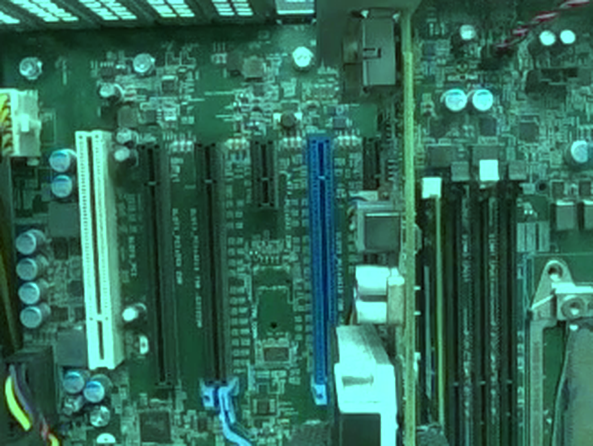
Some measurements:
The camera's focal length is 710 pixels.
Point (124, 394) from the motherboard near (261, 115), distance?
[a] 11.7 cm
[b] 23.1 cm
a
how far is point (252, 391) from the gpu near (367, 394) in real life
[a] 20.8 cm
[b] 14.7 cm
b
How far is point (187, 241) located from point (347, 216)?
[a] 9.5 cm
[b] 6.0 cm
b
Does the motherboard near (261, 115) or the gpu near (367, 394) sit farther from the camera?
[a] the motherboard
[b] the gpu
a
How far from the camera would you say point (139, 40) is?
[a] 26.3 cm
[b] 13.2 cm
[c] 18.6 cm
a
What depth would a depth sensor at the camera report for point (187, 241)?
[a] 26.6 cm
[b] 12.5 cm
a
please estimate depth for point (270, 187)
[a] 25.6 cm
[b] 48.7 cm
a
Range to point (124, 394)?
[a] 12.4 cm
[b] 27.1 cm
b
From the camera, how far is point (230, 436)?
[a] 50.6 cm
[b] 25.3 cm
b
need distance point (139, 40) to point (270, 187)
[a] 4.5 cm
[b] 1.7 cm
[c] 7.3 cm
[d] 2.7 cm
c
